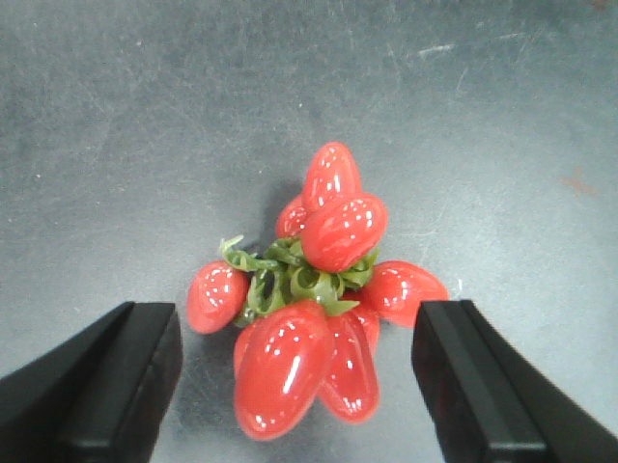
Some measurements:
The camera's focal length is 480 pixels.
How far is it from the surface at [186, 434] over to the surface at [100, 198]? Approximately 3.7 inches.
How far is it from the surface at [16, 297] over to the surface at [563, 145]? Approximately 8.6 inches.
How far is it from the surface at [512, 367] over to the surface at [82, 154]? Approximately 6.6 inches.
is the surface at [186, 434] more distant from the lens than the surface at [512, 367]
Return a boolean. True
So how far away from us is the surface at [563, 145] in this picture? The depth is 7.7 inches.
